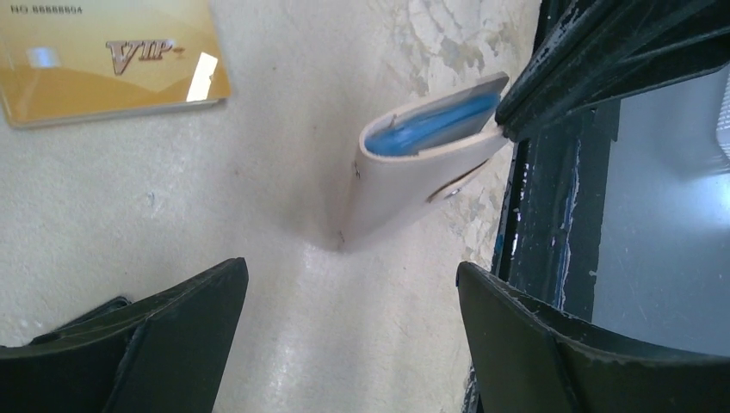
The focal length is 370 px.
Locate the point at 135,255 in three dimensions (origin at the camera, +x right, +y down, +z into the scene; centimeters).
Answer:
(-11.6, 2.2, 18.0)

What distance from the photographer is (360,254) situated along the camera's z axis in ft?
0.79

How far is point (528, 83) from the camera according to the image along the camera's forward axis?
0.400 ft

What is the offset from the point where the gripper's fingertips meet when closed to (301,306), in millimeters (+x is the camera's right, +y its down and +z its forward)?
(-33, 33, 70)

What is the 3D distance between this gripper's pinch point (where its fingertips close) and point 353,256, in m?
0.09

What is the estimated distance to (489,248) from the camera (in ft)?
0.97

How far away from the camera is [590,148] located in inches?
14.30

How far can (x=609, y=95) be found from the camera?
0.13 meters

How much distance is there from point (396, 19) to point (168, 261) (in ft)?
0.73

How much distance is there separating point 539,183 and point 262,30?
25.3 centimetres

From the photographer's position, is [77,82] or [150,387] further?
[77,82]

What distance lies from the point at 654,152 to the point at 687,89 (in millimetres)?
141

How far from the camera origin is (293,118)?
0.23 metres

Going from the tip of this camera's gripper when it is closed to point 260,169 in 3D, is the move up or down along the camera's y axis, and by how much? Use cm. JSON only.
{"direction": "up", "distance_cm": 4.8}

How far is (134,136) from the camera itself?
184mm

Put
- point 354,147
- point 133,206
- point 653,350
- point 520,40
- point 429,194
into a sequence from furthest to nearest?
1. point 520,40
2. point 354,147
3. point 133,206
4. point 429,194
5. point 653,350

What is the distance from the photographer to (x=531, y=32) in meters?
0.35

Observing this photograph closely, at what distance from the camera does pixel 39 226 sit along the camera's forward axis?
164mm

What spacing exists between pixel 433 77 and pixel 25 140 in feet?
0.81

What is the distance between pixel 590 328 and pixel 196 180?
0.19 m

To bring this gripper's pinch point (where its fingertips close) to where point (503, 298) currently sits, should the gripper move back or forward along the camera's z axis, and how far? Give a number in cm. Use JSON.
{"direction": "back", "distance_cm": 4.6}

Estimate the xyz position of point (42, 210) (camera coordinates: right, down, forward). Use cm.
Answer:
(-14.8, 0.0, 16.5)

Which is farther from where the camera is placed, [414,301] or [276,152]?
[414,301]

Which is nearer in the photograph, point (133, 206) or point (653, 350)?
point (653, 350)

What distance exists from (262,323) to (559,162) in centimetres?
29.1

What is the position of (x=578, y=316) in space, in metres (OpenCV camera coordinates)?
(0.187, 0.096, 0.331)

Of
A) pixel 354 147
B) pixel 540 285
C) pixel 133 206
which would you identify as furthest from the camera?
pixel 540 285
